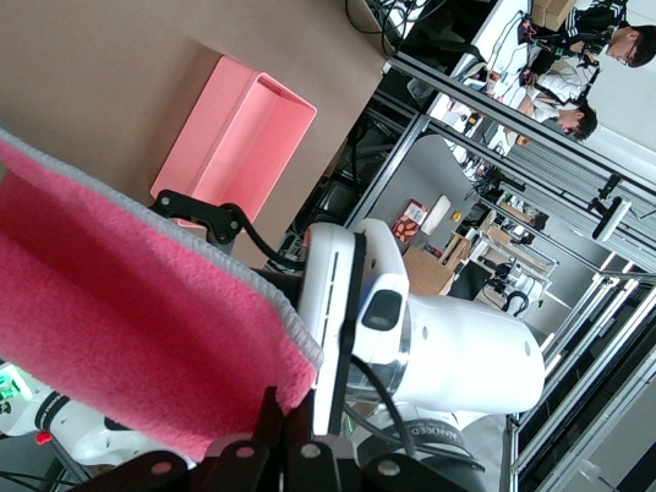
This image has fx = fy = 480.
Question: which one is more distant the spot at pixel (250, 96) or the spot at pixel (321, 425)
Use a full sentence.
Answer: Out of the spot at pixel (250, 96) and the spot at pixel (321, 425), the one further from the camera is the spot at pixel (250, 96).

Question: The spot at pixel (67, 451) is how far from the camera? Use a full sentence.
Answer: The spot at pixel (67, 451) has a depth from the camera of 785 mm.

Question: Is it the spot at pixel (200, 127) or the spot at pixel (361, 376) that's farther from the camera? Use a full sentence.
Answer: Given the spot at pixel (200, 127) and the spot at pixel (361, 376), the farther one from the lens is the spot at pixel (200, 127).

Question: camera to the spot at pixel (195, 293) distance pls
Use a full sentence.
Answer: Measured from the camera, the spot at pixel (195, 293) is 176 mm away.

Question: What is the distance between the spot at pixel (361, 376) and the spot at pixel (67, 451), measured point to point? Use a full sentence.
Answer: The Euclidean distance from the spot at pixel (361, 376) to the spot at pixel (67, 451) measures 714 mm.

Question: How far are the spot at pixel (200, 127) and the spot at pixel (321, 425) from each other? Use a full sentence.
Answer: Measured in 3D, the distance from the spot at pixel (200, 127) to the spot at pixel (321, 425) is 725 mm.

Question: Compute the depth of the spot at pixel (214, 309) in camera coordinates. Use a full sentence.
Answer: The camera sees the spot at pixel (214, 309) at a depth of 175 mm.

